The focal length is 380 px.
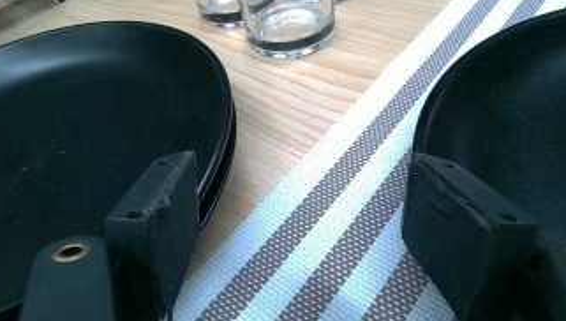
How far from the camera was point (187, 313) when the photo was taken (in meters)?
0.135

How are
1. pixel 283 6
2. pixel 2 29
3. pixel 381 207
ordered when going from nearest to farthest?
pixel 381 207, pixel 283 6, pixel 2 29

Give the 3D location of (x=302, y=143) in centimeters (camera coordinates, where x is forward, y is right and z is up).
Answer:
(18.5, 0.9, 0.8)

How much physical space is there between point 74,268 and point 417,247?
0.251 feet

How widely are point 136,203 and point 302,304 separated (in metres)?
0.079

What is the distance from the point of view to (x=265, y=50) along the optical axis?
0.777 ft

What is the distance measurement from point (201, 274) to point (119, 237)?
0.265 feet

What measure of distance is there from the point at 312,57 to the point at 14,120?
0.173 meters

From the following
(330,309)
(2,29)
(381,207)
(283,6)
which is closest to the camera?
(330,309)

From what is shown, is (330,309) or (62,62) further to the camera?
(62,62)

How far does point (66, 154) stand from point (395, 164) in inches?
6.07

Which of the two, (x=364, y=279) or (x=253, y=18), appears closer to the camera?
(x=364, y=279)

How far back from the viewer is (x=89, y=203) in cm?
15.6

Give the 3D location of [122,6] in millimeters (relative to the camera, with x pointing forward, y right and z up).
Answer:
(335, -142, 137)

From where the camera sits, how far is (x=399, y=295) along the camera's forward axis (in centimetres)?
12.9

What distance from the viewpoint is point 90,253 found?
0.213 feet

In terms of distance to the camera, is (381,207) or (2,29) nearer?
(381,207)

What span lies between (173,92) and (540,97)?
0.546 ft

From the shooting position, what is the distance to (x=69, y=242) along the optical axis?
68 mm

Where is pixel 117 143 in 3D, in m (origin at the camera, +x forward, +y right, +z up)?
(0.179, -0.079, 0.008)

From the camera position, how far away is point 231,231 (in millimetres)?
156

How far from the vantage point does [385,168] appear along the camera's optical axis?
0.548 ft

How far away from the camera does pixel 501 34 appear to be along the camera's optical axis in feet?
0.568
